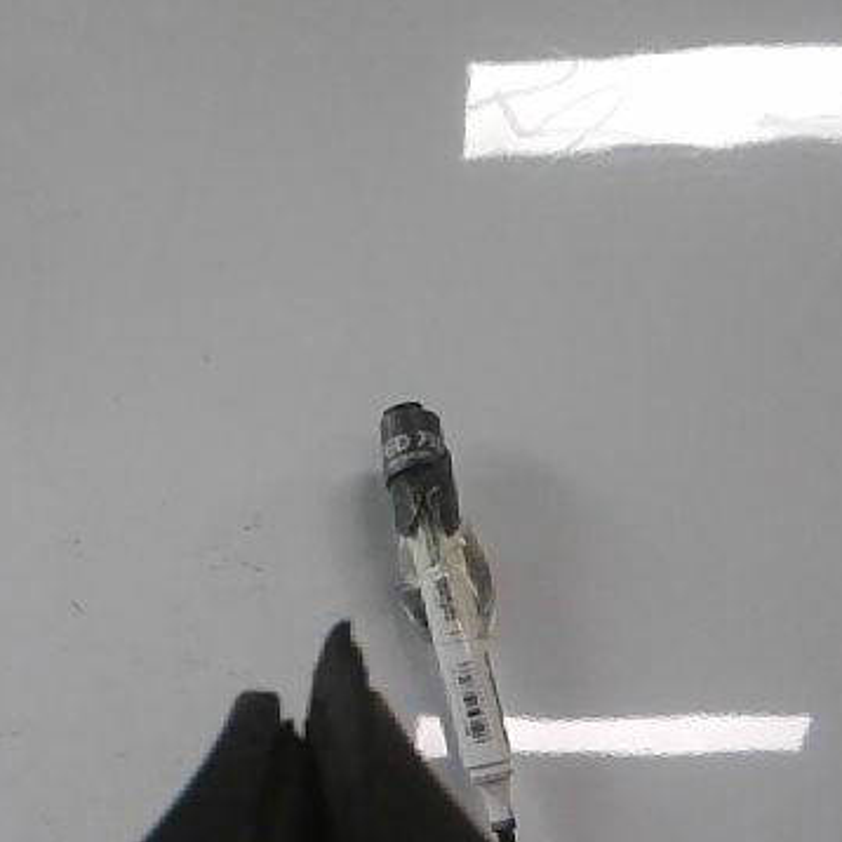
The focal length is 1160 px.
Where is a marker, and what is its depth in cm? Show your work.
Position in the image: (440, 560)
Opposite edges: (419, 403), (477, 789)
Apparent span = √((477 - 419)² + (789 - 403)²) = 390 px
Actual span ≈ 11.7 cm
Distance = focal length × actual span / apparent span = 1160 × 11.7 / 390 = 34.8 cm
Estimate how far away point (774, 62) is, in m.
0.418
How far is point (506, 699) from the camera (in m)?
0.361
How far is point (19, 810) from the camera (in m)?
0.357
